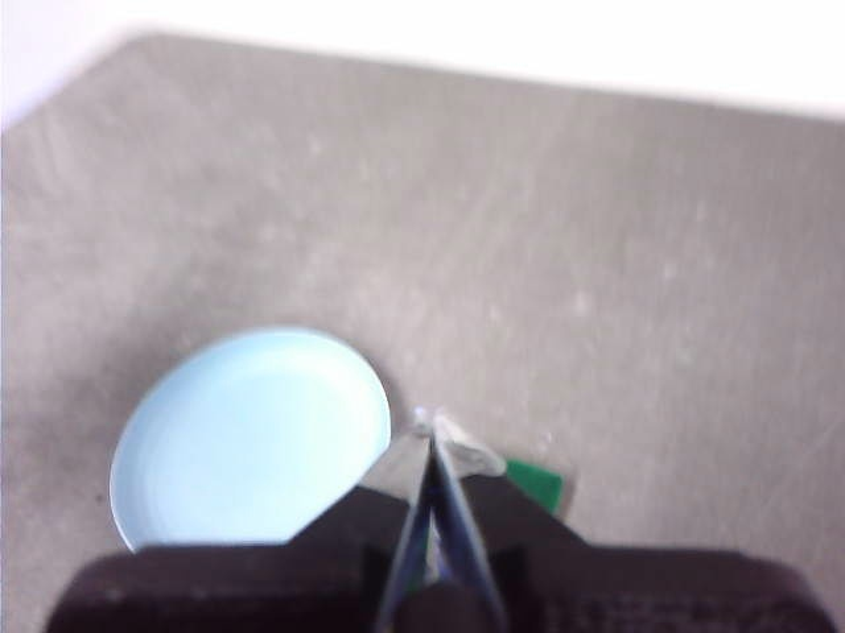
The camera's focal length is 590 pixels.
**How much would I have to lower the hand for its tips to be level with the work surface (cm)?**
~28.3 centimeters

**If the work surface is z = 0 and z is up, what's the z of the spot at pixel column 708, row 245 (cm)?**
~0.0 centimeters

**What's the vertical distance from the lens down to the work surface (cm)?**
~40.3 centimeters

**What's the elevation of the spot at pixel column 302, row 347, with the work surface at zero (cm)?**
~1.9 centimeters

